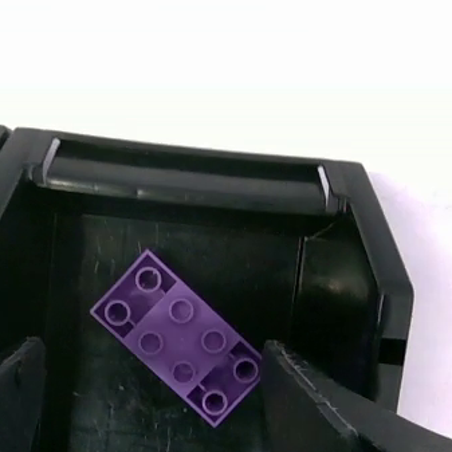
(1) how far ahead along the gripper direction is the purple lego
In inches, please. Reply in plain English.
Solution: Roughly 1.4 inches ahead of the tips.
(2) Is the gripper pointing at the purple lego tightly enough, meaning within 0.4 inches? Return a boolean.
Solution: false
